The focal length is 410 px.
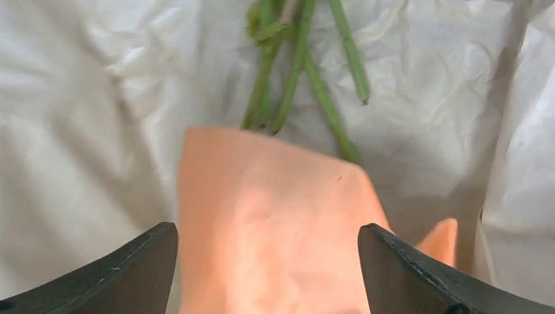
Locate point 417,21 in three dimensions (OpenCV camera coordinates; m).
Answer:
(0.060, -0.058, 0.180)

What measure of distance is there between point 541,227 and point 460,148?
45 millimetres

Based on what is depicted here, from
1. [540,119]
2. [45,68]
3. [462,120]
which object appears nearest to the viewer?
[540,119]

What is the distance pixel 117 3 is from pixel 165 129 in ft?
0.203

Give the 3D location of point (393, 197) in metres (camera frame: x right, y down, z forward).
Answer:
(0.056, 0.020, 0.200)

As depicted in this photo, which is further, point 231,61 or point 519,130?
point 231,61

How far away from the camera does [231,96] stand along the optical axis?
0.198 meters

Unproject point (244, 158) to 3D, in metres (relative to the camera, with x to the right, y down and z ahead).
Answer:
(-0.015, 0.001, 0.189)

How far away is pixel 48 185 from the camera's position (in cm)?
20.3

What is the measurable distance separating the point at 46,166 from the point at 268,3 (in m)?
0.135

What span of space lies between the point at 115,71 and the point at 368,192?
0.433 feet

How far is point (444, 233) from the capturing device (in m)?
0.173

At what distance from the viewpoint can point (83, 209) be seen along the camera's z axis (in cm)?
20.7

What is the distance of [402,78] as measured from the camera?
0.606ft

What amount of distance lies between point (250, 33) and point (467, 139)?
10.6 cm

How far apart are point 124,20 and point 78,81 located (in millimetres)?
38

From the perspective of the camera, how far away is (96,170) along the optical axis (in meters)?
0.205

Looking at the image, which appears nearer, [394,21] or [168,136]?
[394,21]

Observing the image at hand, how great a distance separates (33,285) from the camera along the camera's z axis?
0.211 metres

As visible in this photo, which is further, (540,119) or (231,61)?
(231,61)

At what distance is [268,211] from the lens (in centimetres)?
19.5

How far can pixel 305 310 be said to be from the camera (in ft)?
0.648

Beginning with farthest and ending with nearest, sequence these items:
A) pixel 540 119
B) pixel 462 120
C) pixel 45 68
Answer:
pixel 45 68
pixel 462 120
pixel 540 119
